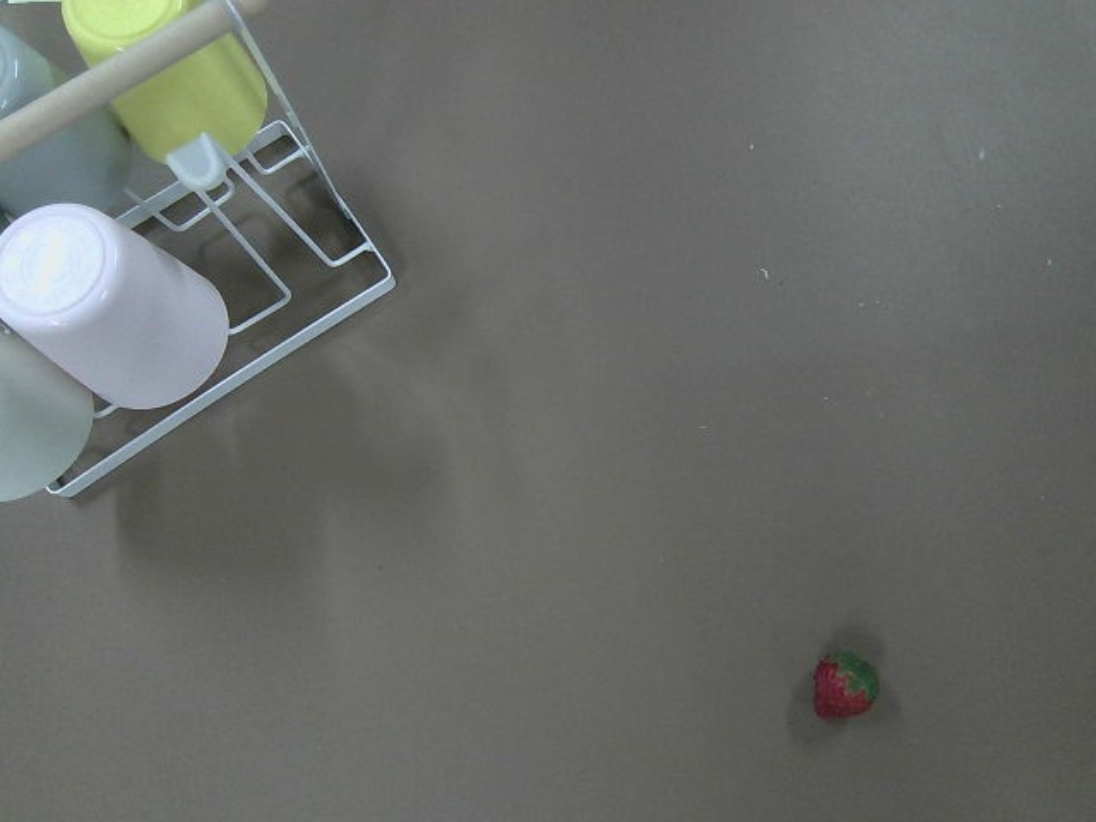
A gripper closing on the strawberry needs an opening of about 1.2 inches.
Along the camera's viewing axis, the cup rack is 19.1 inches out.
